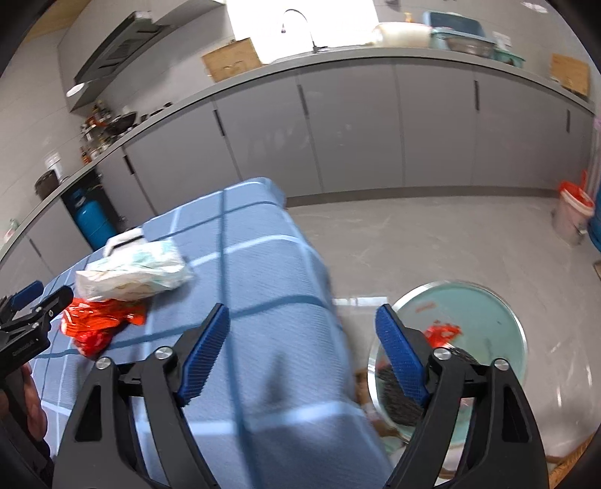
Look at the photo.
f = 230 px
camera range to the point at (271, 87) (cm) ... 84.9
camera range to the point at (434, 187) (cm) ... 103.8
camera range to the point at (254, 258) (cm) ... 26.4
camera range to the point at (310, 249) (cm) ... 30.6
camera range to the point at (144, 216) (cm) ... 151.3
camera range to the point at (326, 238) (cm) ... 104.9
